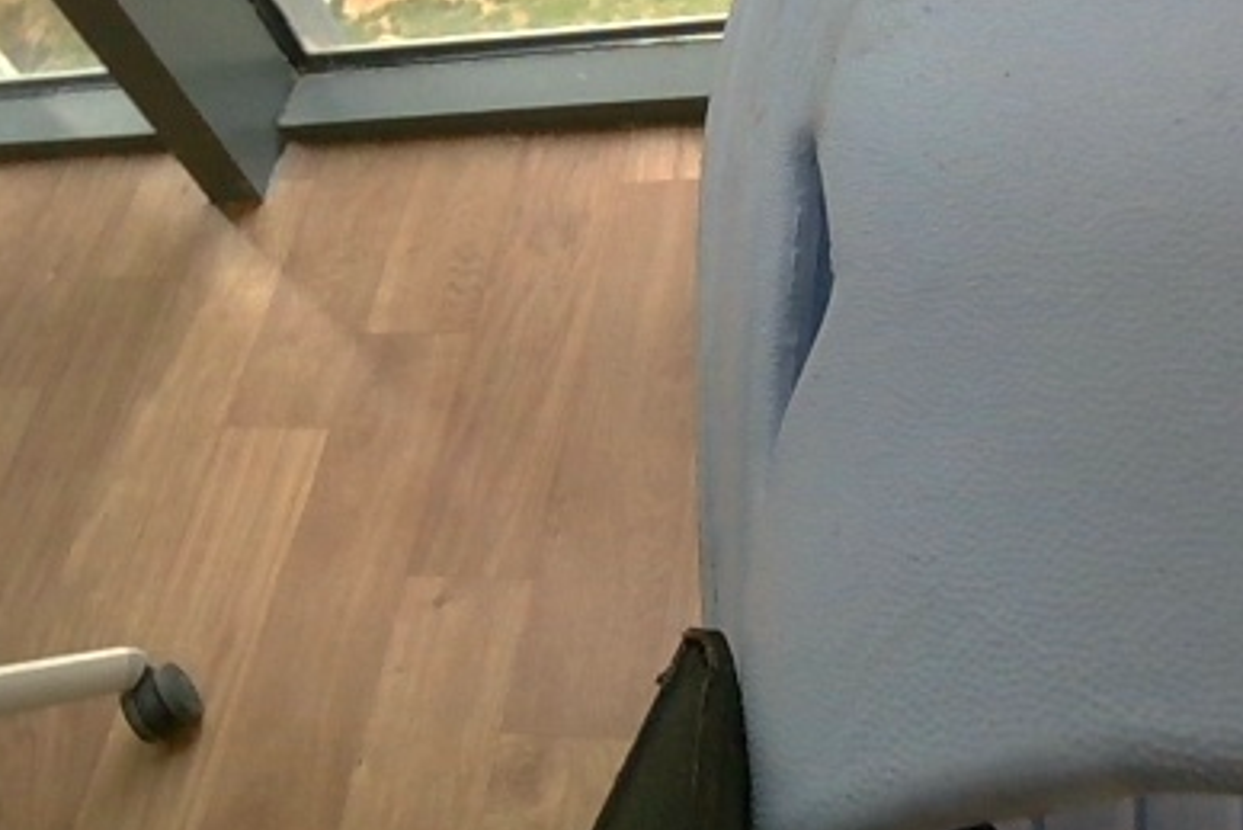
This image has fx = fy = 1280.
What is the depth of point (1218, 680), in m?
0.064
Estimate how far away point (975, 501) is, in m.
0.071
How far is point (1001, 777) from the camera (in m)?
0.067
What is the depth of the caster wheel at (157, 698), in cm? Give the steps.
Actual size ≈ 5.6 cm
Endpoints: (144, 670), (178, 739)
Size in the image = √((178 - 144)² + (739 - 670)²) = 77 px
Depth = focal length × actual size / size in the image = 1280 × 5.6 / 77 = 93.1 cm
